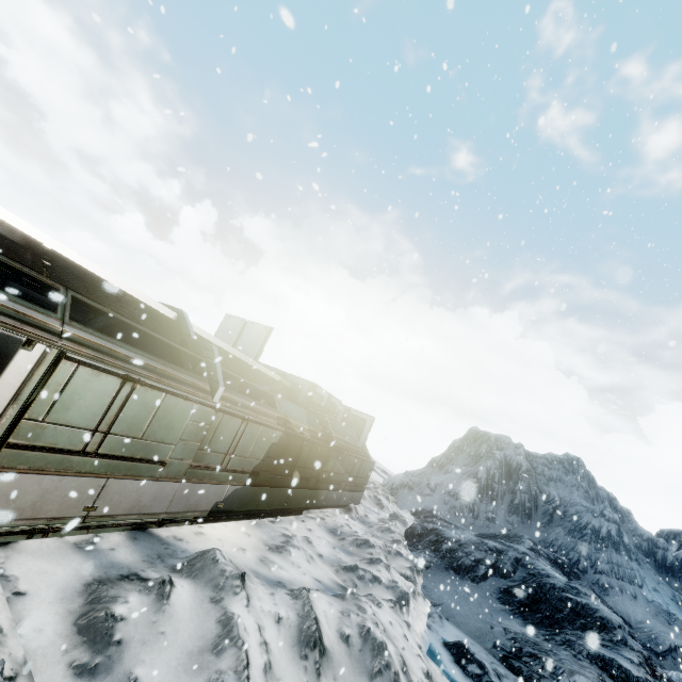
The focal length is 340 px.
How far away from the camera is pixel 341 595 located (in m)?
8.30

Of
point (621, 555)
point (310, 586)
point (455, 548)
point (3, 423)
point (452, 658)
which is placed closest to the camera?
point (3, 423)

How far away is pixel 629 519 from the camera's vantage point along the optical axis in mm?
33656

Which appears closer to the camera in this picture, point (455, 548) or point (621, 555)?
point (455, 548)

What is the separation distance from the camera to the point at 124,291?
850cm

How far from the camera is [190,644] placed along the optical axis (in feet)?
16.2

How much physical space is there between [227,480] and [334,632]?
14.1 ft

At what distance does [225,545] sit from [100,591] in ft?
11.8

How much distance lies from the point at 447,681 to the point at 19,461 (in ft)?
34.2

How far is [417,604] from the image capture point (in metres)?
11.9

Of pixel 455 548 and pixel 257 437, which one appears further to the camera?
pixel 455 548

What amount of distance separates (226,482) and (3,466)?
5.07 metres

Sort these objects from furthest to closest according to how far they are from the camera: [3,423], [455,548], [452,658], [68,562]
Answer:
[455,548]
[452,658]
[68,562]
[3,423]

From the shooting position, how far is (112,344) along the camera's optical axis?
6367mm

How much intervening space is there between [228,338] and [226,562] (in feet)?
45.0

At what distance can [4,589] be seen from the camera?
4.55m

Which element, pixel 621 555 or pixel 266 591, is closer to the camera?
pixel 266 591

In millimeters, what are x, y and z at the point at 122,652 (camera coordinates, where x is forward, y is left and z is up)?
(4445, 2855, -4063)

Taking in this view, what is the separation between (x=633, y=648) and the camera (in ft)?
36.9

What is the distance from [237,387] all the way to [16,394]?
12535mm

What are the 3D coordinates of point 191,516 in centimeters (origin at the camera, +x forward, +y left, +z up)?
(841, 369, -432)

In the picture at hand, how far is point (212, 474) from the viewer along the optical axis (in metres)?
8.68

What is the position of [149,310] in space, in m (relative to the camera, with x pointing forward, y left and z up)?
(9.02, 5.06, 0.80)
